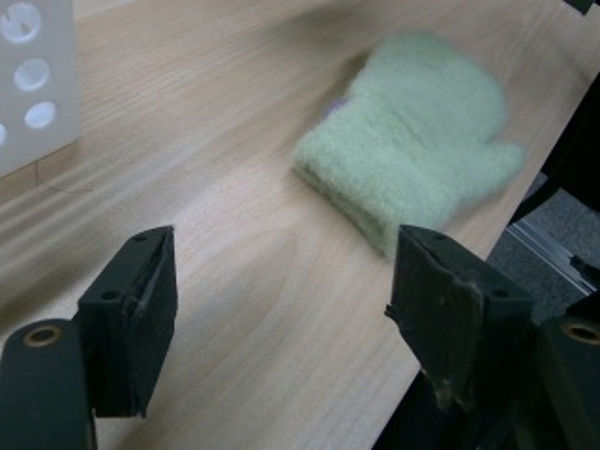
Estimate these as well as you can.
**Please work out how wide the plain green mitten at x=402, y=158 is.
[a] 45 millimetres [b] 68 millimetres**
b

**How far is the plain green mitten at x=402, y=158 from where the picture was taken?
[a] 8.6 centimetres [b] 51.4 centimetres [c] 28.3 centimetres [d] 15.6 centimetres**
d

